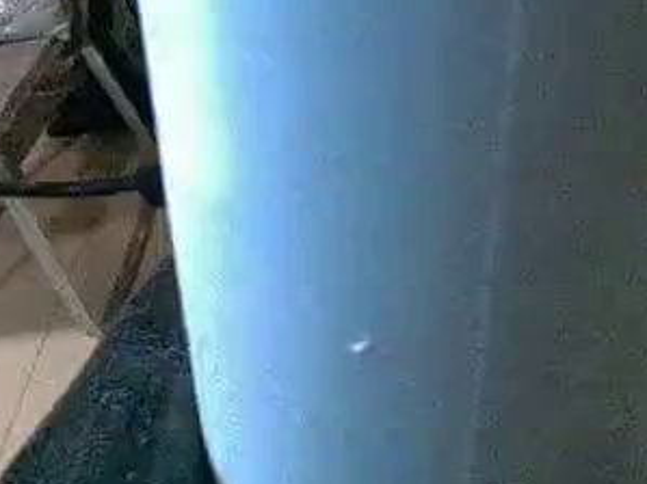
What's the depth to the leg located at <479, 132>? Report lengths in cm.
4.7 centimetres
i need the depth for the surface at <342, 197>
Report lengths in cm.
5.0 centimetres
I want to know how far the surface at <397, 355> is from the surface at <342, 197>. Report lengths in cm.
1.1 centimetres
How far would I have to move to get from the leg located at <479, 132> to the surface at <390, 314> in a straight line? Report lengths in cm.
1.3 centimetres
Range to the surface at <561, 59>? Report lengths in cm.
4.5 centimetres
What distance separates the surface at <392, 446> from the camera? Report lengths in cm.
5.8 centimetres
